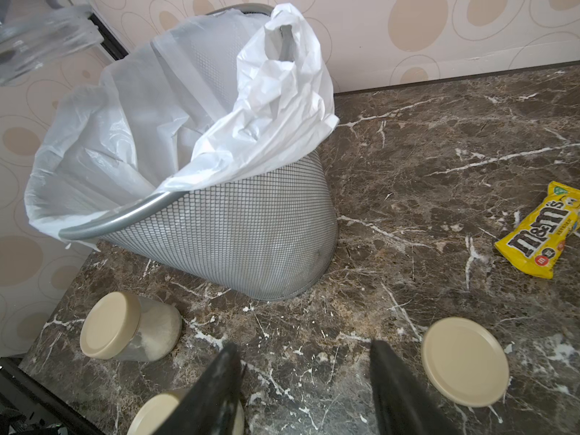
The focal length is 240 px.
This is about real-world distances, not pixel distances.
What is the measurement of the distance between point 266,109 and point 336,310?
287mm

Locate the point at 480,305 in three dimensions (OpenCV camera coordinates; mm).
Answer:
(237, 101, 286)

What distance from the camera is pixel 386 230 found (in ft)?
1.235

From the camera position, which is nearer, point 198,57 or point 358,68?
point 198,57

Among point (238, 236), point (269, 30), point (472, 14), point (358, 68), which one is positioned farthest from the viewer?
point (358, 68)

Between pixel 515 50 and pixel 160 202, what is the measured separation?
0.641 m

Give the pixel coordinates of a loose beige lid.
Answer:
[464,361]

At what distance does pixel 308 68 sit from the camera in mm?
168

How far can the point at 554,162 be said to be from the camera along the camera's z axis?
0.326 metres

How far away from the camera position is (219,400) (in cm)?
7.6

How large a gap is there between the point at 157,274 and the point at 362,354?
42.7cm

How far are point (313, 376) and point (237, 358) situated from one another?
0.275 m

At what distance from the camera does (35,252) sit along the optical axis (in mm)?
618

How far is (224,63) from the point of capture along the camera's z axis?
0.309m

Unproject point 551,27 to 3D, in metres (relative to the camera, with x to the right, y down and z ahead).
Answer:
(0.451, -0.305, 0.388)

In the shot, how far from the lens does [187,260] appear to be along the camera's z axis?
226mm

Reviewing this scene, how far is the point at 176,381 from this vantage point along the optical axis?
0.395 m

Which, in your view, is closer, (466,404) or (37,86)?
(466,404)
